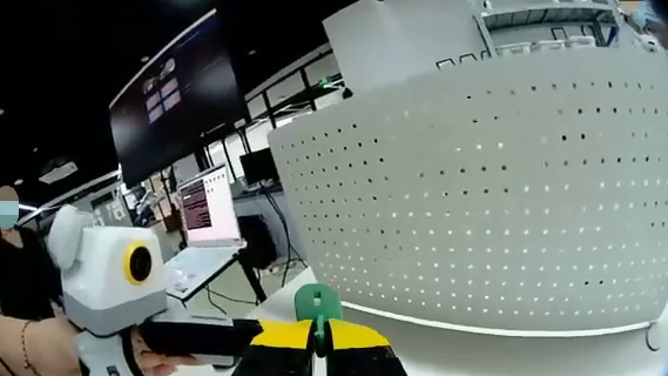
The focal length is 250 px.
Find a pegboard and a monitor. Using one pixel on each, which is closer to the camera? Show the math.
Pegboard: pixel (496, 194), depth ~ 22.4 cm
Monitor: pixel (258, 165), depth ~ 287.5 cm
Compare the depths: 22.4 < 287.5
Closer: pegboard
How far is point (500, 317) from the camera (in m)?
0.258
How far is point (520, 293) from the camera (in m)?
0.229
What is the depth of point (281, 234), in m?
2.653
